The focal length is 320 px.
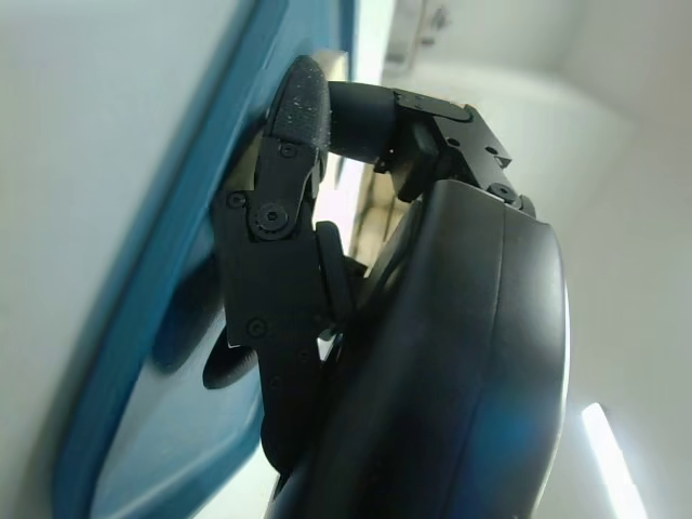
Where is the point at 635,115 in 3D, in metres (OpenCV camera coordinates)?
(2.796, -1.284, 2.931)

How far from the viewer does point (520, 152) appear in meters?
3.356

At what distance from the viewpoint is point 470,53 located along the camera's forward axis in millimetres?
3543

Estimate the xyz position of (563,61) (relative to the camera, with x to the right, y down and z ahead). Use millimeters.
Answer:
(2523, -2108, 3497)

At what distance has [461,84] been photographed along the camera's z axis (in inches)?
132.25

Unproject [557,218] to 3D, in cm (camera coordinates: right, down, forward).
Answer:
(238.5, -37.0, 344.2)

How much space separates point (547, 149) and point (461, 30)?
1.580m

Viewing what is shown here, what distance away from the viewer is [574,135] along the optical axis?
325.0 centimetres

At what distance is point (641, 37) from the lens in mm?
2927

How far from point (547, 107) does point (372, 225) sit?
2.118m

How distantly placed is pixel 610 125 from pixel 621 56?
0.708 meters

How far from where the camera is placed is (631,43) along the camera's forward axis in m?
3.019

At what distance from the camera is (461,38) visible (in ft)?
11.481

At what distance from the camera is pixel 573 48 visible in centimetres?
345.1

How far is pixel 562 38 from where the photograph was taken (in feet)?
11.249

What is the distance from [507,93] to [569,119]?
66.5cm
